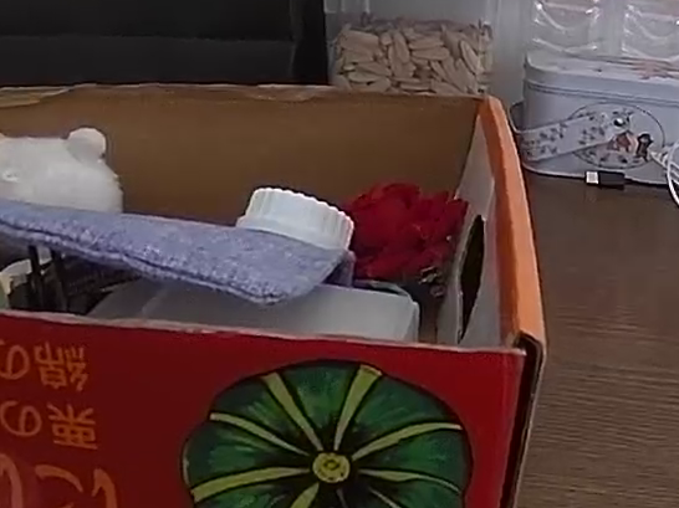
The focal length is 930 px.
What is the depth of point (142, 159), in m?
0.397
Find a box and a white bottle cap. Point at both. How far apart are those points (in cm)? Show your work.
Box: pixel (66, 440), depth ≈ 19.2 cm
White bottle cap: pixel (287, 205), depth ≈ 30.6 cm
Gap across the image ≈ 8.0 cm
Depth gap = 30.6 − 19.2 = 11.4 cm
Distance = √(gap across the image² + depth gap²) = √(8.0² + 11.4²) = 13.9 cm
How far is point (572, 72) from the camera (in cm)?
49.3
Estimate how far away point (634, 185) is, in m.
0.501
